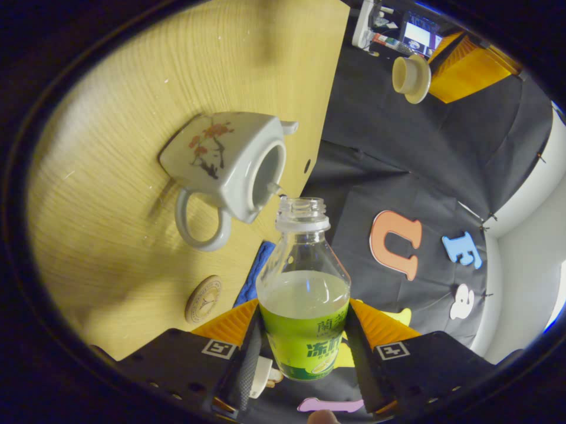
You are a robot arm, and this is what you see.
depth at pixel x=277, y=354	106 mm.
pixel x=399, y=290 z-depth	616 mm.
est. distance pixel x=381, y=120 to pixel x=399, y=290	923 mm.
pixel x=399, y=342 z distance from camera	55 mm.
deeper object, pixel x=381, y=120 vs pixel x=296, y=344	Pixel x=381, y=120.
